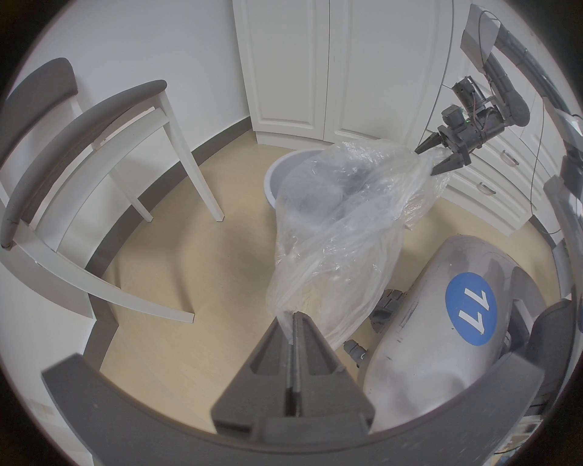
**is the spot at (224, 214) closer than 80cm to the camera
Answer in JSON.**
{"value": true}

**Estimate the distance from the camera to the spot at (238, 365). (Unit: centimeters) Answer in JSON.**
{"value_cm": 28.7}

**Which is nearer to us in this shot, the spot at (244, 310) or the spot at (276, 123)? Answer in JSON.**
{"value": "spot at (244, 310)"}

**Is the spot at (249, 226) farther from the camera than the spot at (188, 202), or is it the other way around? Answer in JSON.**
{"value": "spot at (188, 202)"}

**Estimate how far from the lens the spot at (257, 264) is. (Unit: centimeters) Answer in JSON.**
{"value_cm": 43.1}

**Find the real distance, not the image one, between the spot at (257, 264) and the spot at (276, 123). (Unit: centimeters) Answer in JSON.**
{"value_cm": 67.3}

